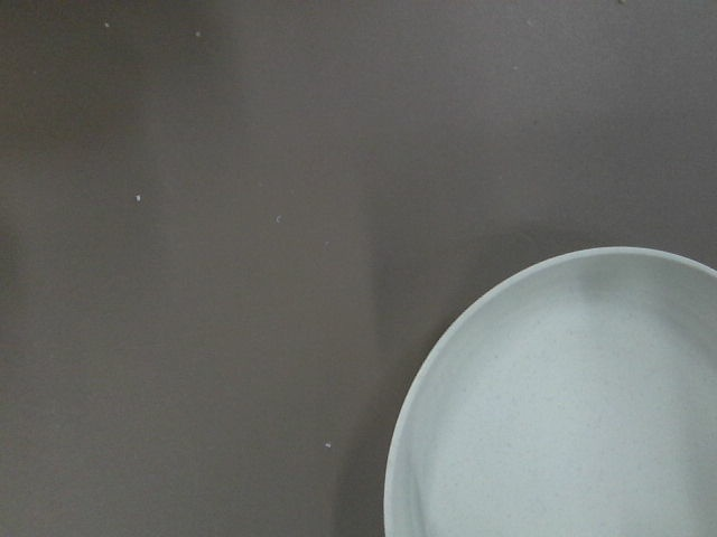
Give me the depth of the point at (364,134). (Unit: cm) The depth is 23.7 cm.
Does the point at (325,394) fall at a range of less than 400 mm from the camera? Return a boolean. True
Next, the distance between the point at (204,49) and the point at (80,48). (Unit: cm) They're about 5.3 cm apart.
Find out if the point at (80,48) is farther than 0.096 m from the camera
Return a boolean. True
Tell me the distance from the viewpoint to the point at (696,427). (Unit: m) Close to 0.245 m.
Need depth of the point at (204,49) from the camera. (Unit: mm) Its depth is about 230 mm.
